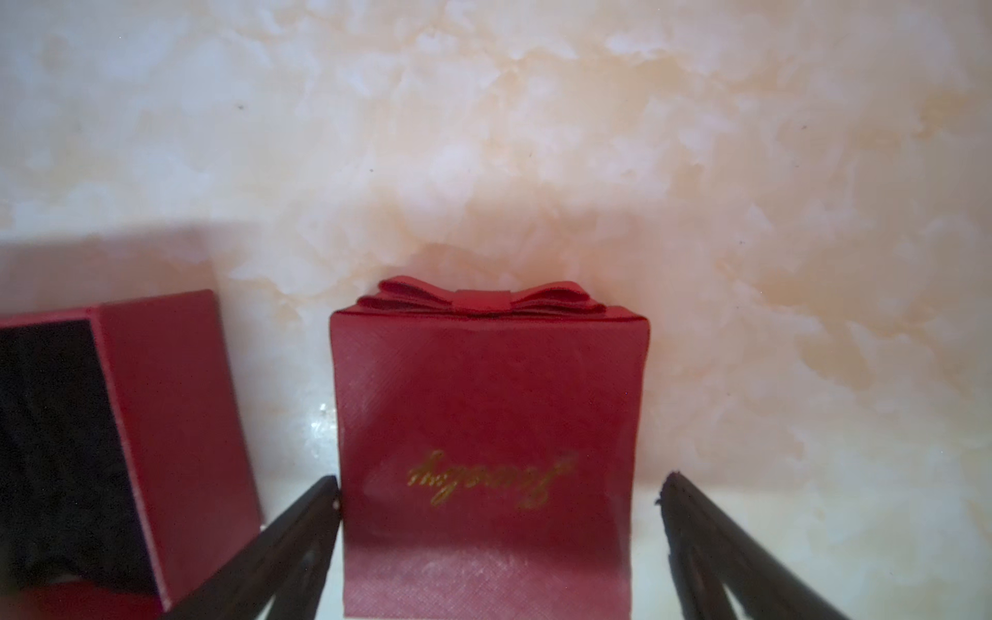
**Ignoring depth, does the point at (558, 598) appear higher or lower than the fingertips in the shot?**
Lower.

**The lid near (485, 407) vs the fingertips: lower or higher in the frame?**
Higher.

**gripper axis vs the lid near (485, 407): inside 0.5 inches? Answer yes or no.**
No.

